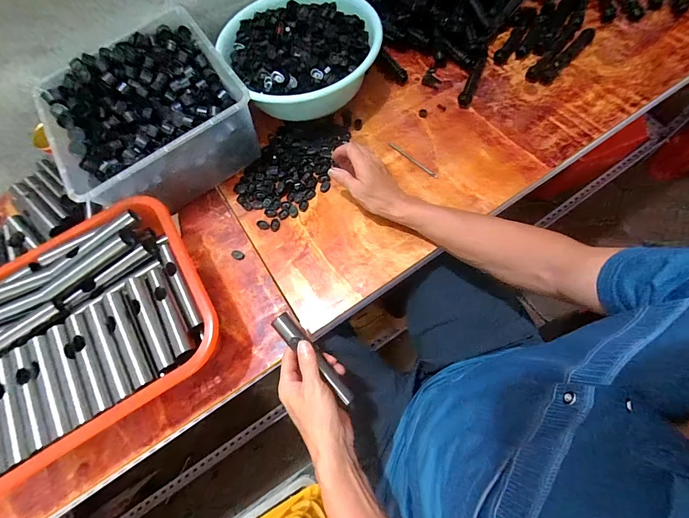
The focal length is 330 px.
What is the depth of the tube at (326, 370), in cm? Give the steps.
Opposite edges: (277, 316), (351, 403)
True size ~ 14.8 cm
Size in pixels = sqrt((351 - 277)**2 + (403 - 316)**2) = 114 px
Distance from the camera = focal length * true size / size in pixels = 330 * 14.8 / 114 = 42.8 cm
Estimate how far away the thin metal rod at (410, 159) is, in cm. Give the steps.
Opposite edges: (388, 143), (436, 177)
True size ~ 10.5 cm
Size in pixels = sqrt((436 - 388)**2 + (177 - 143)**2) = 59 px
Distance from the camera = focal length * true size / size in pixels = 330 * 10.5 / 59 = 58.7 cm
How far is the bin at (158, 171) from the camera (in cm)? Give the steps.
Opposite edges: (60, 176), (238, 78)
True size ~ 36.6 cm
Size in pixels = sqrt((238 - 60)**2 + (176 - 78)**2) = 203 px
Distance from the camera = focal length * true size / size in pixels = 330 * 36.6 / 203 = 59.5 cm
